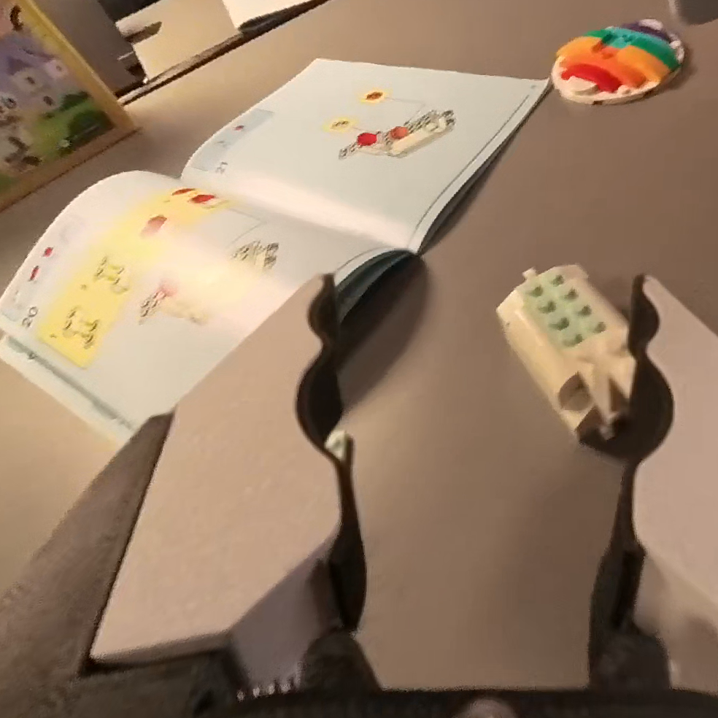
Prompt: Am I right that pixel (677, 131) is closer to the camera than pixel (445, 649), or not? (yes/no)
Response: no

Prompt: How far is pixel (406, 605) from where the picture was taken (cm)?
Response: 16.8 centimetres

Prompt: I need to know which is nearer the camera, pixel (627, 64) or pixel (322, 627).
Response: pixel (322, 627)

